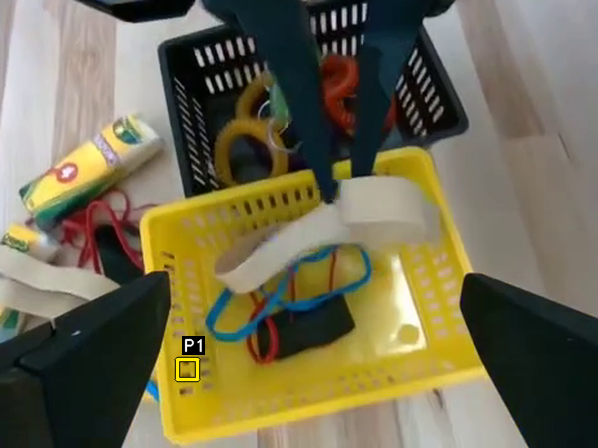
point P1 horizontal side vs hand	Left
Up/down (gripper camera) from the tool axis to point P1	Down
